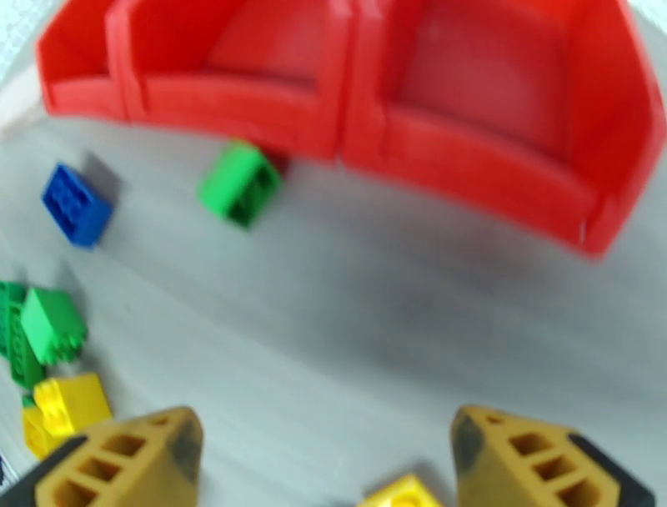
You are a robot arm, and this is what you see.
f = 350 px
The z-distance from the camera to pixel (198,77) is 0.13 m.
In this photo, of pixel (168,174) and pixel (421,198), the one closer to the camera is pixel (421,198).
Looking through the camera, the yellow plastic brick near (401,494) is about 0.13 m away.
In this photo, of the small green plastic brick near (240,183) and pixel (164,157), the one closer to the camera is the small green plastic brick near (240,183).
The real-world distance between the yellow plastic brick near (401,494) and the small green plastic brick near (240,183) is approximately 0.16 m.
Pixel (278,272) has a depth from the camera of 0.16 m.
